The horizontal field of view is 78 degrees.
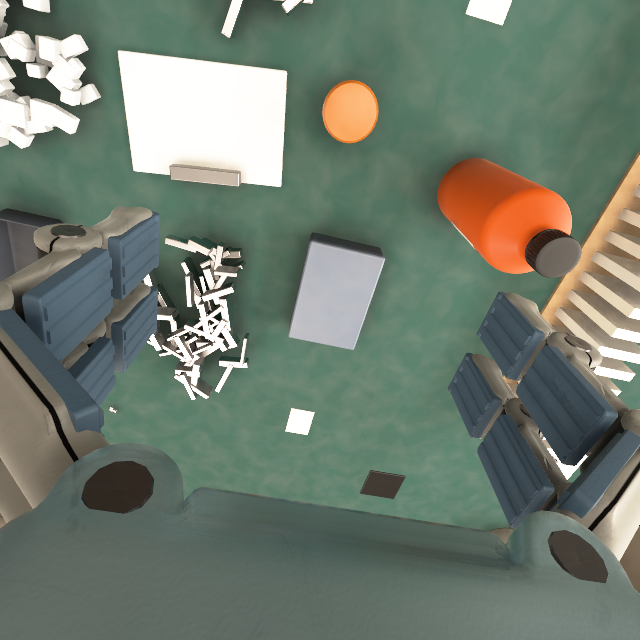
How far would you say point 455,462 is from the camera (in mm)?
921

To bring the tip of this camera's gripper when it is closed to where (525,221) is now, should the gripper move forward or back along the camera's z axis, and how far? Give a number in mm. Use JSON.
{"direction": "forward", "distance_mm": 251}

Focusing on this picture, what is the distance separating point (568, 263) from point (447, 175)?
0.850 feet

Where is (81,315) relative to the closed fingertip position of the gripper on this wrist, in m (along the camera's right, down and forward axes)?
(-0.057, 0.002, -0.056)

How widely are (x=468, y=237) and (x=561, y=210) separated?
0.341 feet

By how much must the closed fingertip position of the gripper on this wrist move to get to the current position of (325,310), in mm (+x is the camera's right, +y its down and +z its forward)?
(8, -12, 508)

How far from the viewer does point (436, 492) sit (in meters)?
0.978

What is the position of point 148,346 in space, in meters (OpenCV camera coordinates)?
(-0.328, 0.051, 0.756)

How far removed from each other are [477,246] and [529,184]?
0.081 m

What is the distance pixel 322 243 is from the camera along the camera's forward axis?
59.9 cm

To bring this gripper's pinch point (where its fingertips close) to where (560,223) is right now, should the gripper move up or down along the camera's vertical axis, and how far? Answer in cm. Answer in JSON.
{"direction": "up", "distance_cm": 9.4}

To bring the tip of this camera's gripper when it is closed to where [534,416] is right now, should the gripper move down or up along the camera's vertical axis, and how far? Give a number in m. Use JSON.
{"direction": "down", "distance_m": 0.031}

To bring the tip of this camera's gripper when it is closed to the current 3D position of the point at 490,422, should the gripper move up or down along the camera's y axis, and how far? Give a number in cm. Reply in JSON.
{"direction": "down", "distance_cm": 4.0}

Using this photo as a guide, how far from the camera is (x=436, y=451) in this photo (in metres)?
0.902

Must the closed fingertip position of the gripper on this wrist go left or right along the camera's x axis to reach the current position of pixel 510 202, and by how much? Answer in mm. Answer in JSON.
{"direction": "right", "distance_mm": 196}

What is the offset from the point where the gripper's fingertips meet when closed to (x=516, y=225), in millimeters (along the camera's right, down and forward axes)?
(200, -93, 255)

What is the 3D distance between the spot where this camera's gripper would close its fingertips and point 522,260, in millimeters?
347

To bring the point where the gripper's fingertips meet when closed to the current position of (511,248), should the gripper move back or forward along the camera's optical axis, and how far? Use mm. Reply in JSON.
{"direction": "forward", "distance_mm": 264}

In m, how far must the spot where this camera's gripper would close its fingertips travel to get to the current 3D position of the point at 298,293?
0.496

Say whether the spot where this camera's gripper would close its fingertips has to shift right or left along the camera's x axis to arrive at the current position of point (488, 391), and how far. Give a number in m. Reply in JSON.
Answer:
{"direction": "right", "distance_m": 0.058}
